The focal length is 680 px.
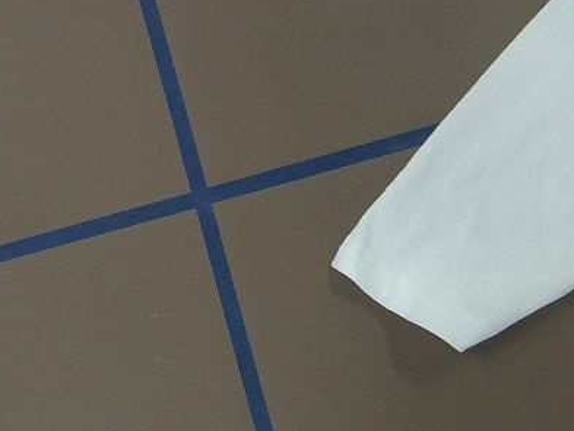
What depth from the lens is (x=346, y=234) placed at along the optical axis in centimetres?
40.7

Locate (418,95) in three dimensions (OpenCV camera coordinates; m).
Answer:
(0.078, -0.072, 0.411)

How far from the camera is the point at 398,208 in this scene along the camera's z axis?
0.407 metres

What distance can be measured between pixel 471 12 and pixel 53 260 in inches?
11.46

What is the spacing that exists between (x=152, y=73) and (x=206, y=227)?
0.325ft

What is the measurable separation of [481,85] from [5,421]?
34.5cm

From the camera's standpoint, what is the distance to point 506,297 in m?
0.401

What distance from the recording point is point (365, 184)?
408 millimetres

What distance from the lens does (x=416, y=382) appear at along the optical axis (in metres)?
0.406

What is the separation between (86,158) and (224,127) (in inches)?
3.35

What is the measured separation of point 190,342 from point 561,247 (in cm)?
22.1

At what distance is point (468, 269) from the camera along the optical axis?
0.405 metres

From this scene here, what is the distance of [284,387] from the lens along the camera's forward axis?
0.402 m

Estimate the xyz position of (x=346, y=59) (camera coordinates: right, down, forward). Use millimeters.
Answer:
(36, -94, 410)

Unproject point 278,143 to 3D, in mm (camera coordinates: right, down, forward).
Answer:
(-5, -43, 406)

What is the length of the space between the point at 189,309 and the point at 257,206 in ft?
0.239

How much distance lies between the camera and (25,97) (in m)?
0.400

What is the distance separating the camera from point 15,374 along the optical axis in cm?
39.5
